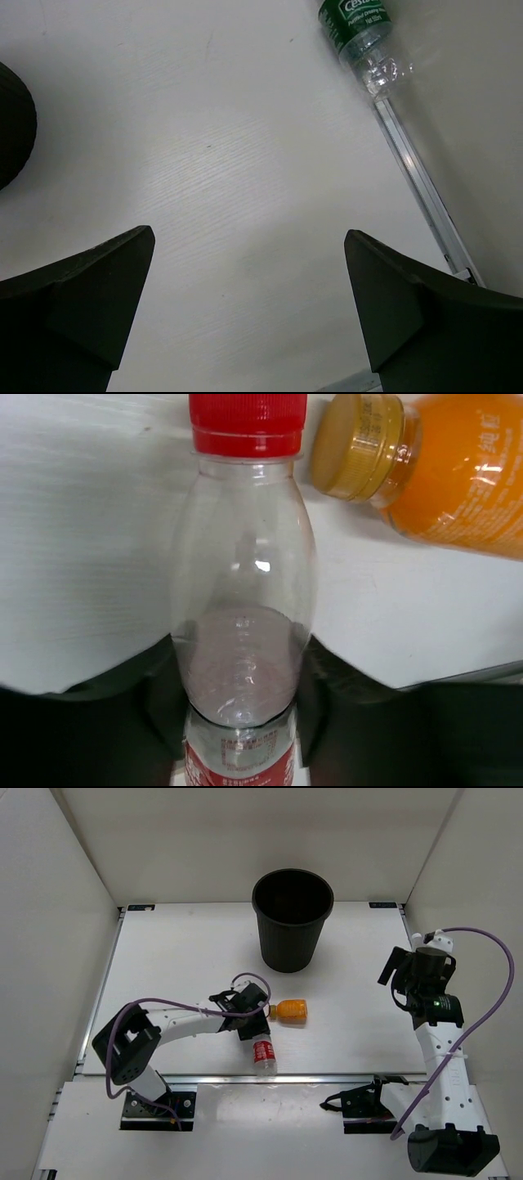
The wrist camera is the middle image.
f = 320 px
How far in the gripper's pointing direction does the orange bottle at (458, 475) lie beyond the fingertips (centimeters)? 2.2 centimeters in the pointing direction.
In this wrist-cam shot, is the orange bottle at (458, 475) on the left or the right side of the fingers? Right for the orange bottle at (458, 475).
